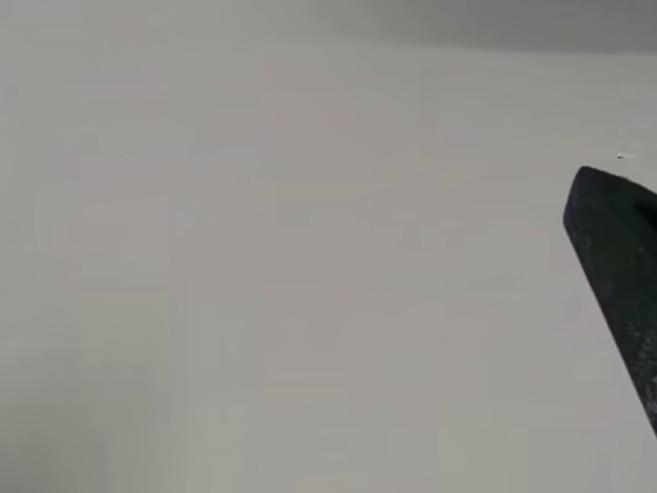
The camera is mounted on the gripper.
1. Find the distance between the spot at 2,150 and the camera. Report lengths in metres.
0.432 metres
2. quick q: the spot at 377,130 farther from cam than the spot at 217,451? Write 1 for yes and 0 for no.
1
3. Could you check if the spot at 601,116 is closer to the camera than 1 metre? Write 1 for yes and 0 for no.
1
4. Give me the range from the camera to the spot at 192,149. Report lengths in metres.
0.432 metres
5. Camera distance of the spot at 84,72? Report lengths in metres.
0.457 metres
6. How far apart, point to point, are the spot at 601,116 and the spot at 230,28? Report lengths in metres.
0.186 metres
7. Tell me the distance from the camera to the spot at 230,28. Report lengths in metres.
0.471 metres
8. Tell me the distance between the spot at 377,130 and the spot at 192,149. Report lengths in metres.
0.088 metres
